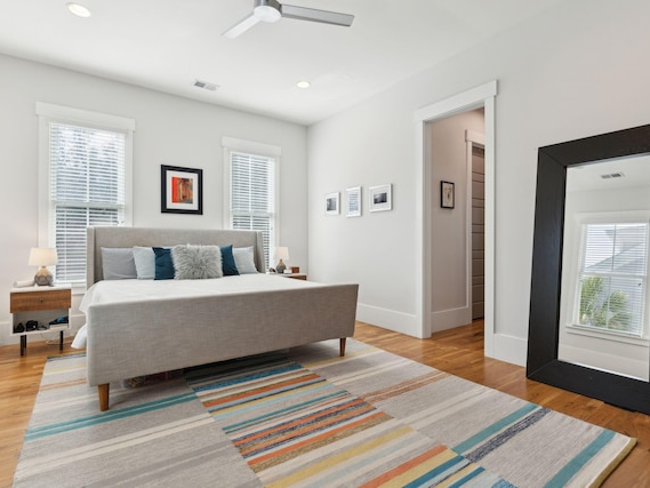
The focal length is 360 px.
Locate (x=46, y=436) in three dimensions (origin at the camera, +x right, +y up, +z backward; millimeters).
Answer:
(-1493, -1030, -1999)

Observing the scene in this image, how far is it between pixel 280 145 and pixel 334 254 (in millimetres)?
1874

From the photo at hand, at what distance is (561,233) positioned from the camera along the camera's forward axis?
2667mm

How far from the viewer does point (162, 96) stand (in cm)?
463

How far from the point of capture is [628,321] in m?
2.31

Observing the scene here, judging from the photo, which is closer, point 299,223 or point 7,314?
point 7,314

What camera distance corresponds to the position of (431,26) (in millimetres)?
3120

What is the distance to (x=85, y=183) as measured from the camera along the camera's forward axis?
4176 mm

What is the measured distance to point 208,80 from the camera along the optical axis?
426 cm

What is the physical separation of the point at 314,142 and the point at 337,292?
3.25 m

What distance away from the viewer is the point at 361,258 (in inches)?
191

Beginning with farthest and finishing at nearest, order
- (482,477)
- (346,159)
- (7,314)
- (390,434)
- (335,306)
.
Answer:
(346,159) > (7,314) > (335,306) > (390,434) > (482,477)

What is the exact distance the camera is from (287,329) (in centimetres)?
297

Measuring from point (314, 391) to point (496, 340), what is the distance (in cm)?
177

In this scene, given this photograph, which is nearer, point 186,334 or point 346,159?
point 186,334

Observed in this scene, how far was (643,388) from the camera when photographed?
7.02 ft

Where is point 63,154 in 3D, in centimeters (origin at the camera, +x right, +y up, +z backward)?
(-285, 97, -405)

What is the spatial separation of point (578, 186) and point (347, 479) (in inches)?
99.9

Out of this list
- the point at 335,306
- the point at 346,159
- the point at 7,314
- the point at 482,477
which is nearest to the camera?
the point at 482,477

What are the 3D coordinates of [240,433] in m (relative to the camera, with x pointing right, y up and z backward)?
(-0.46, -1.03, -1.99)

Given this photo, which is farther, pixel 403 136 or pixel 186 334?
pixel 403 136

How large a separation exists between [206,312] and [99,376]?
70cm

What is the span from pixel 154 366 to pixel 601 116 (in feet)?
11.7
